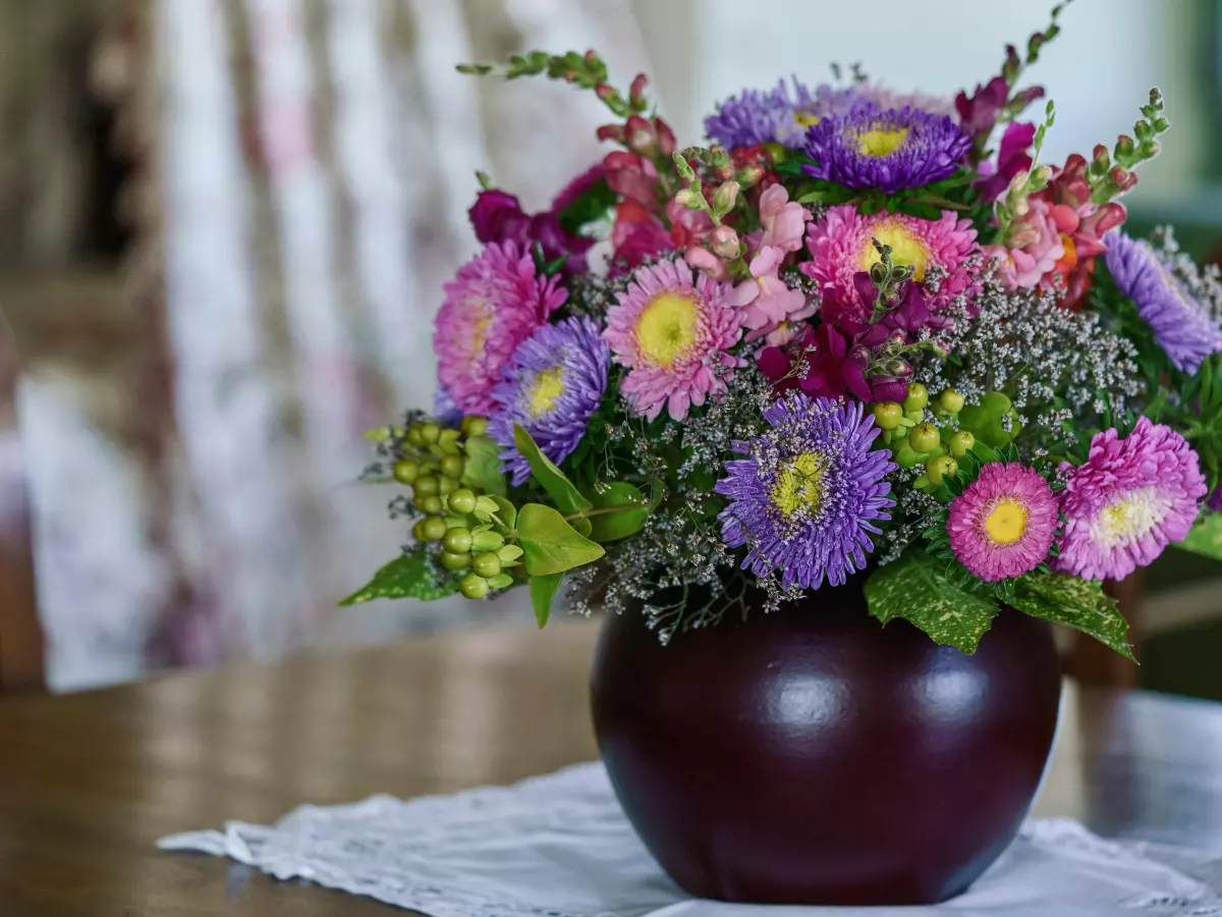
Operator: Compute the depth of the purple aster flower located at [807, 491] in camera coordinates. No need to be exact.
Robot: 848 mm.
Operator: Compute the depth of the light green berry cluster located at [458, 506] in camera coordinates. No need to be exact.
Robot: 860 mm.
Operator: Compute the depth of the pink aster flower located at [489, 320] in camera coordinates. No need to be exact.
Robot: 946 mm.
Operator: Compute the depth of the dark maroon ceramic vase located at [824, 750] in camera coordinates. No need to be exact.
Robot: 888 mm.
Operator: Compute the depth of the green leaf located at [929, 601] in camera coordinates. No need to be exact.
Robot: 856 mm.
Operator: Compute the depth of the surface at [926, 715] in camera coordinates. No need to be exact.
Robot: 890 mm.
Operator: How distant is the dark maroon ceramic vase located at [824, 750] from the pink aster flower located at [489, 320]? No need to be exact.
Robot: 222 mm.
Operator: Is the surface at [623, 503] more distant from the camera than 500 mm? (Y/N)
Robot: Y.
